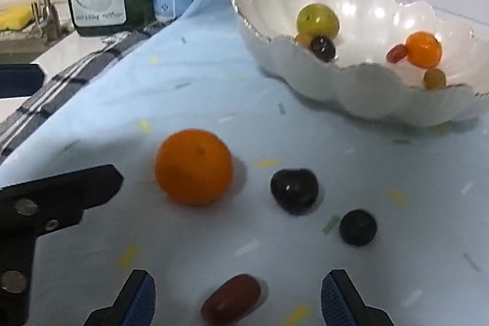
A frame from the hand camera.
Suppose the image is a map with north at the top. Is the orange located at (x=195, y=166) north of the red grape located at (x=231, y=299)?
Yes
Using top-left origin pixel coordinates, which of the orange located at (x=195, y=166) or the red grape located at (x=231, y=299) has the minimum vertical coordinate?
The orange
